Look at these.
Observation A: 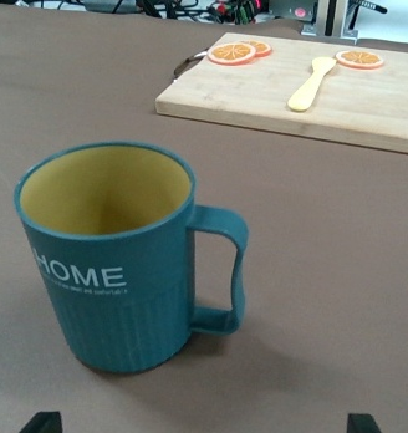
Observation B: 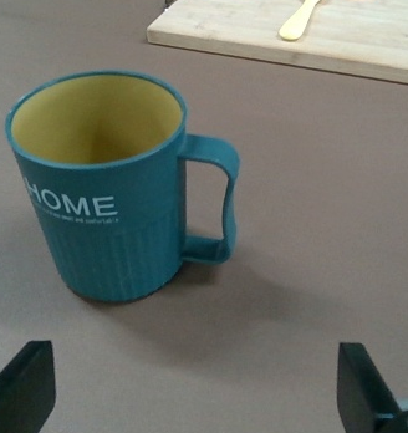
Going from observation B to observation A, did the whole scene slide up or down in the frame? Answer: down
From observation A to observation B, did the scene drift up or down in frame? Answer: up
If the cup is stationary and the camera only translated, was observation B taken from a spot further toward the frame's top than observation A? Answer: no
